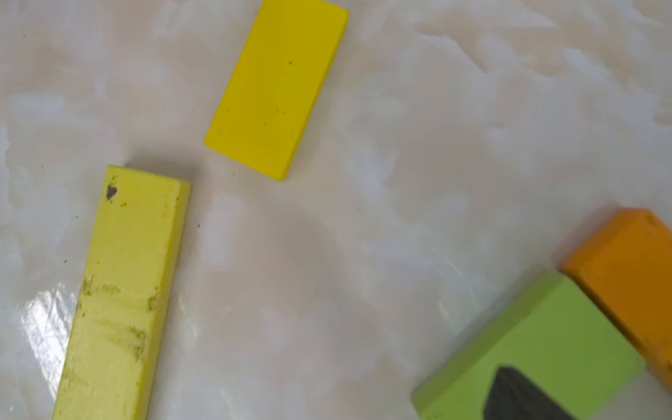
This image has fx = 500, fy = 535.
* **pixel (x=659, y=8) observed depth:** 188 mm
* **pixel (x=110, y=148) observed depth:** 179 mm
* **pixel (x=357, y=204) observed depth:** 182 mm
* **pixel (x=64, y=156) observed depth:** 178 mm
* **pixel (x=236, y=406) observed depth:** 180 mm
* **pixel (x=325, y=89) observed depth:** 183 mm
